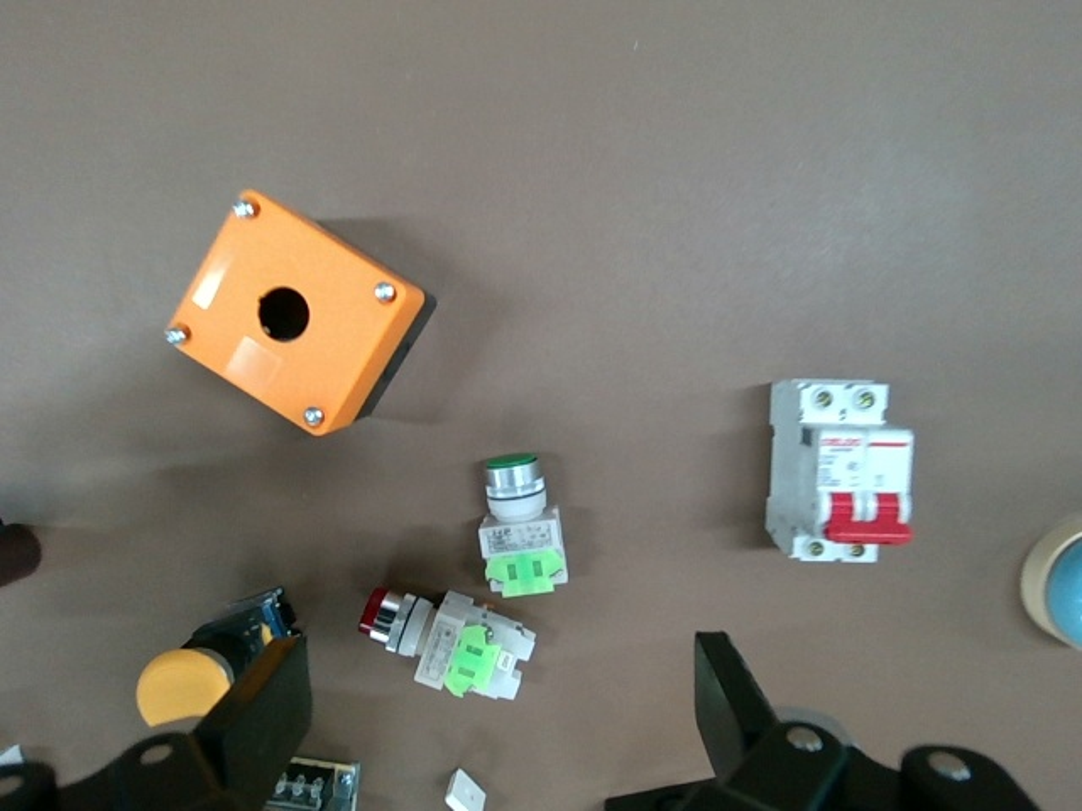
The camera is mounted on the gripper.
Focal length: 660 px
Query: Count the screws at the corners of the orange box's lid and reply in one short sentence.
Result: There are four screws.
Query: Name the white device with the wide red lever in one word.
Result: breaker
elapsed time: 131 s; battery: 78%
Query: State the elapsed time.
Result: 131 s
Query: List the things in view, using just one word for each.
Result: box, breaker, buttons, gripper, table
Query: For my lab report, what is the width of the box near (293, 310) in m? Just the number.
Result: 0.099
